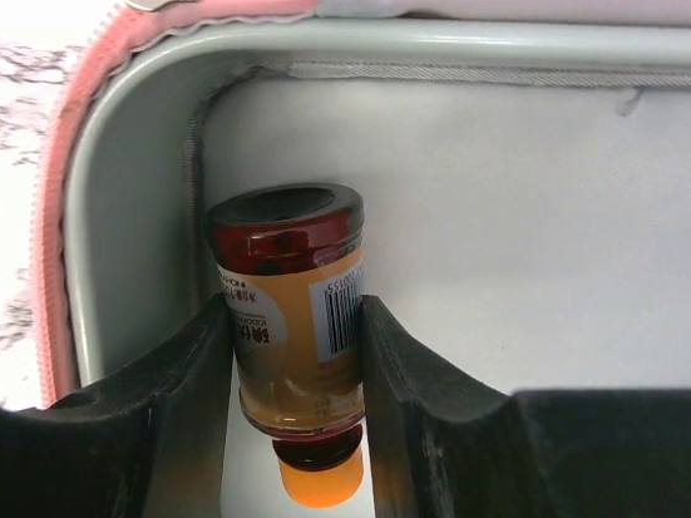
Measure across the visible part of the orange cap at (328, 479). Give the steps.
True size ≈ 2.6 cm
Endpoints: (283, 486), (363, 474)
Size in pixels = √((363 − 283)² + (486 − 474)²) = 81 px
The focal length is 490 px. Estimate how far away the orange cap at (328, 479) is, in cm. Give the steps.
Distance from the camera = focal length × true size / size in pixels = 490 × 2.6 / 81 = 15.7 cm
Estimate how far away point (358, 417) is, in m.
0.134
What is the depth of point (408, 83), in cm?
15.1
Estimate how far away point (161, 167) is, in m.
0.137
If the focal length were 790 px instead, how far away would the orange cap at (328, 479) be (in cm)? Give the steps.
Distance from the camera = focal length × true size / size in pixels = 790 × 2.6 / 81 = 25.4 cm
